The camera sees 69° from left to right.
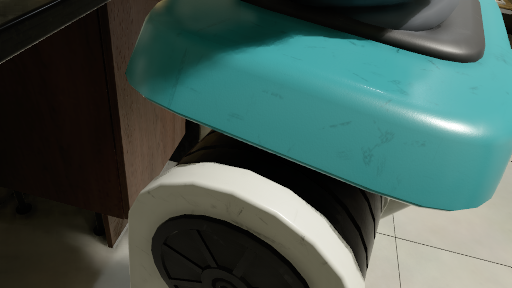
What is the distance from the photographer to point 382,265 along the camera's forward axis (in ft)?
3.786

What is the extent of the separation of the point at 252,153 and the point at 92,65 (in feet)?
2.010

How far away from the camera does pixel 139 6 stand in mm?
732

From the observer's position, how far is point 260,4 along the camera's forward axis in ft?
0.729

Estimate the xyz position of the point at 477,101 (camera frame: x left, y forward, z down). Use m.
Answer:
(-0.099, 0.166, -0.019)

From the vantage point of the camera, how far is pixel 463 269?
1185 mm

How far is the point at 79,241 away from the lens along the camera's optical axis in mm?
1072

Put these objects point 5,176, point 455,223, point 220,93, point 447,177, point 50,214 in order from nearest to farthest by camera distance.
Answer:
point 447,177 < point 220,93 < point 5,176 < point 50,214 < point 455,223

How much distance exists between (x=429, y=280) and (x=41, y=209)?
120.5 centimetres

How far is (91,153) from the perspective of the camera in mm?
844

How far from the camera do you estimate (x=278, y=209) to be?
15.8cm

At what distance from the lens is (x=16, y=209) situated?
111.8cm

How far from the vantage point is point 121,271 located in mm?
1019

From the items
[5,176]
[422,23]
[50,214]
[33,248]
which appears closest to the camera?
[422,23]

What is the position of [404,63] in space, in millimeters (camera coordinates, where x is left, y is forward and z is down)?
(-75, 187, -41)

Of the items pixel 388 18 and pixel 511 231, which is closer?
pixel 388 18

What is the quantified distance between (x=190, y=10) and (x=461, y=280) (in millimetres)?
1263

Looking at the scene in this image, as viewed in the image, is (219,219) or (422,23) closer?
(219,219)

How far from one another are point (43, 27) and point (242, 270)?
0.336m

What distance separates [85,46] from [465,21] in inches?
24.95

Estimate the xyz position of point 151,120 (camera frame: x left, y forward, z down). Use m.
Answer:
(0.264, 0.940, -0.059)

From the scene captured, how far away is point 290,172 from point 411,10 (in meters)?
0.112

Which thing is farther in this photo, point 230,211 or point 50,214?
point 50,214
